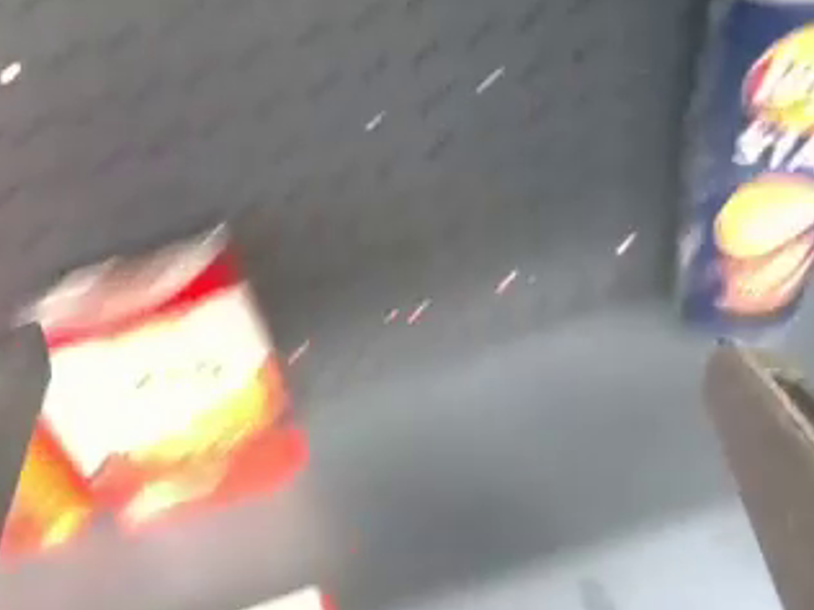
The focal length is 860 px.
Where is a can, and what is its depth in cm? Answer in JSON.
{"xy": [786, 93], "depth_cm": 35.5}
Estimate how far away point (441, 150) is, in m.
0.42
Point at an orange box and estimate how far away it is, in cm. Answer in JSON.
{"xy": [168, 384], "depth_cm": 40.3}
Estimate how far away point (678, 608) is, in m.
0.38
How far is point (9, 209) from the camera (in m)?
0.38
